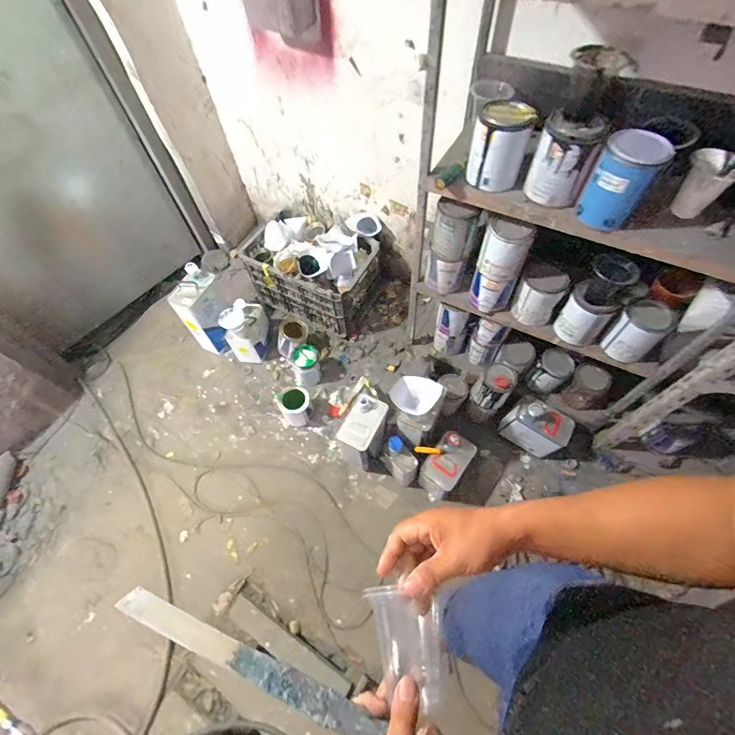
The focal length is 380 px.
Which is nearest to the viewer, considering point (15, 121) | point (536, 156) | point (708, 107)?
point (536, 156)

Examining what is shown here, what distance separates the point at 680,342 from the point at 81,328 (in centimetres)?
204.1

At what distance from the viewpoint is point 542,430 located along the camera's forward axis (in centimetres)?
123.5

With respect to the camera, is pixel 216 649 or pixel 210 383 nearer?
pixel 216 649

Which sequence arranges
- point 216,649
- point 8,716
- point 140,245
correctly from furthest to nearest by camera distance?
point 140,245, point 8,716, point 216,649

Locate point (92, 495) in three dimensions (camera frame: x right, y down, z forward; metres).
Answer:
(-0.957, 0.445, 1.324)

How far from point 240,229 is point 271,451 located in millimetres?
1147

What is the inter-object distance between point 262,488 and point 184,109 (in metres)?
1.41

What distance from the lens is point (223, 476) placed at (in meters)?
1.35

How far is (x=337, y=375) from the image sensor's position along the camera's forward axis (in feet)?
5.02

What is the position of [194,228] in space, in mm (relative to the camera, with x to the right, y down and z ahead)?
(-791, -637, 1742)

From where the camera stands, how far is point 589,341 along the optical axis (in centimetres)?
99.8

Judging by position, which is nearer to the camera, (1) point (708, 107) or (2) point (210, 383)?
(1) point (708, 107)

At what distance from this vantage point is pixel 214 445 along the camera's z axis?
1399 mm

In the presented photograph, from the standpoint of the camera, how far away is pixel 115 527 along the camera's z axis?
1.28 m

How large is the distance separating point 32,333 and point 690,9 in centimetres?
196.5

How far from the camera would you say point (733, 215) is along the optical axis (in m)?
0.78

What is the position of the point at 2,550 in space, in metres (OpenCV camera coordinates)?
(-1.196, 0.601, 1.244)

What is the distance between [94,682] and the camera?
104.9 centimetres

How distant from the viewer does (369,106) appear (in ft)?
3.83

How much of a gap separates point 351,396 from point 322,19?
42.87 inches

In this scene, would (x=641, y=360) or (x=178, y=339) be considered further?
(x=178, y=339)

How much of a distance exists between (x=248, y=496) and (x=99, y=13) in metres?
1.51
